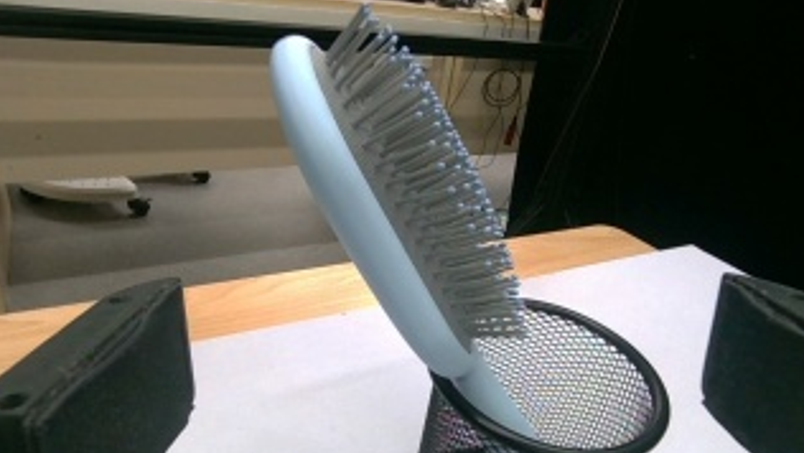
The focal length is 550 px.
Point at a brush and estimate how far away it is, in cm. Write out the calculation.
Position in the image: (388, 166)
Edges: (357, 264), (487, 195)
Apparent span = sqrt((487 - 357)^2 + (264 - 195)^2) = 147 px
Real span ≈ 4.1 cm
Depth = focal length * real span / apparent span = 550 * 4.1 / 147 = 15.3 cm
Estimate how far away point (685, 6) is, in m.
1.300
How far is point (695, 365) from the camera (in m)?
0.389
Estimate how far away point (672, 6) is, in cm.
129.2
